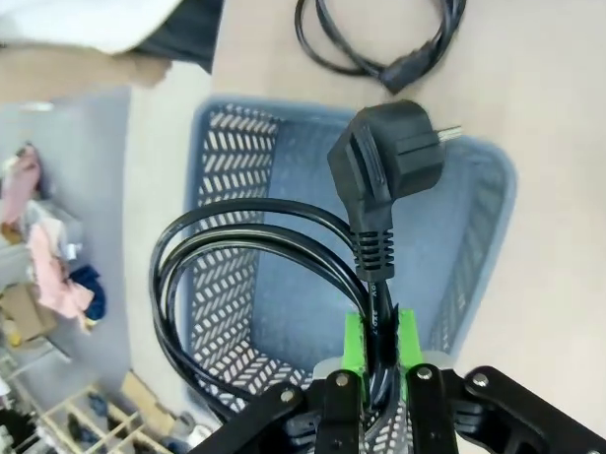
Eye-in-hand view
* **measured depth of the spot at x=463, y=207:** 0.301m
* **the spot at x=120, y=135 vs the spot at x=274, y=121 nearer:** The spot at x=274, y=121
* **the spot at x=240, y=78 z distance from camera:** 0.365m
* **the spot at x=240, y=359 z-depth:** 0.405m
